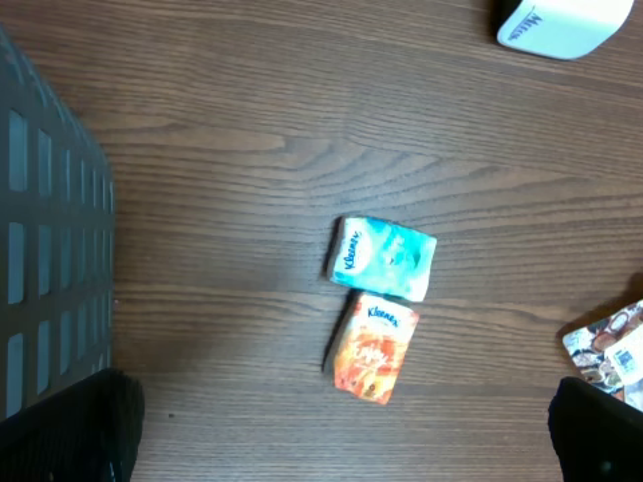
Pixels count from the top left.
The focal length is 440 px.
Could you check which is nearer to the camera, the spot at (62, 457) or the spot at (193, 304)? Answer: The spot at (62, 457)
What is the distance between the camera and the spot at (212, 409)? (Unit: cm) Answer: About 34 cm
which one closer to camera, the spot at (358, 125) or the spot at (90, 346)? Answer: The spot at (90, 346)
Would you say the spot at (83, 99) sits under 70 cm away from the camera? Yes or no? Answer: Yes
